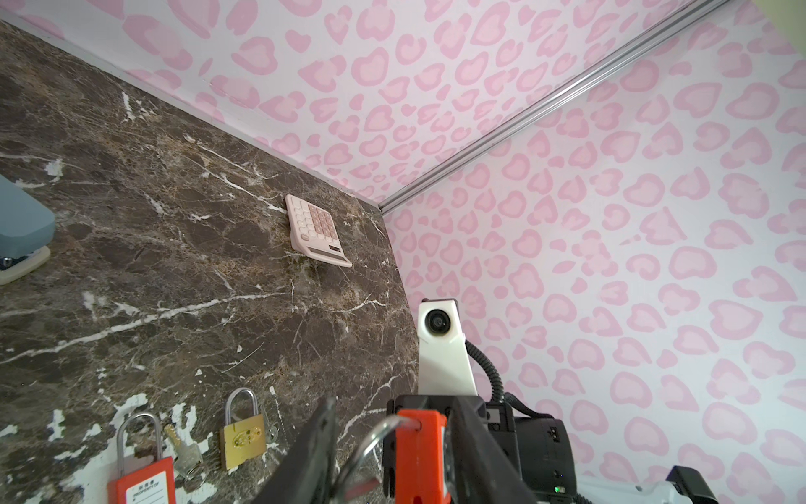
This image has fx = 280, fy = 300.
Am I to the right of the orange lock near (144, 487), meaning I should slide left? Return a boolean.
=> true
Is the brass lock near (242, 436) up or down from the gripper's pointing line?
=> down
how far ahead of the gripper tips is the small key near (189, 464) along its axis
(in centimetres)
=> about 10.1 cm
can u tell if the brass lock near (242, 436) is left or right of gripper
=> left
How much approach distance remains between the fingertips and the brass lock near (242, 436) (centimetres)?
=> about 13.4 cm
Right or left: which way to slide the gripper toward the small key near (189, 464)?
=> left
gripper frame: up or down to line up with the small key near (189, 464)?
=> down
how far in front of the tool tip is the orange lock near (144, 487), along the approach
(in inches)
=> about 2.7 in
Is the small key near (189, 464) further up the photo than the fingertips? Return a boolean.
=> false
